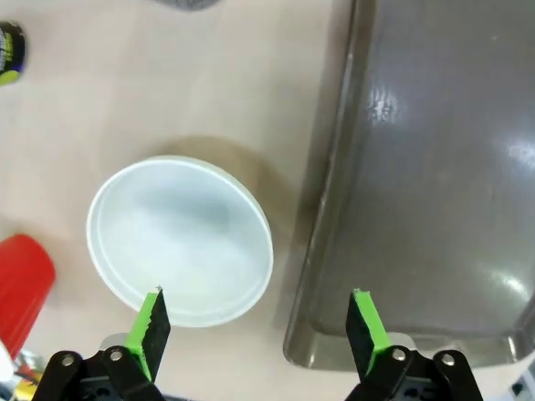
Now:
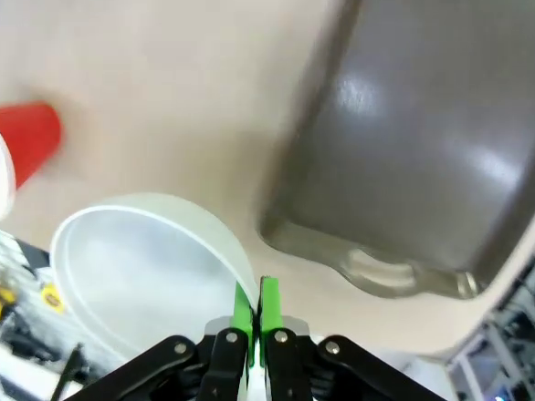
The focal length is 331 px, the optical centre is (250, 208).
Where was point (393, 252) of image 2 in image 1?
[435, 336]
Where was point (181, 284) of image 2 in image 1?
out of view
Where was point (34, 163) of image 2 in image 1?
[27, 315]
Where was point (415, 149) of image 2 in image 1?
[454, 234]
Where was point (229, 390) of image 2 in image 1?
on the gripper
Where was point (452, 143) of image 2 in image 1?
[495, 216]
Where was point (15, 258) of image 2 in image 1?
hidden
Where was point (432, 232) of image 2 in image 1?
[476, 309]
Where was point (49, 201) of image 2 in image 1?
[60, 326]
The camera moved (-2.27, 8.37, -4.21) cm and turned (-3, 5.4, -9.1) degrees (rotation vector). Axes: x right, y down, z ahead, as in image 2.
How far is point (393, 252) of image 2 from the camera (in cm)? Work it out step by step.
In image 1: (435, 336)
Lens distortion: too large to triangulate
Estimated depth: about 32.5 cm
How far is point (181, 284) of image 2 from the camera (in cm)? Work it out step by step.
In image 1: out of view, so can't triangulate
Estimated depth: about 17.1 cm
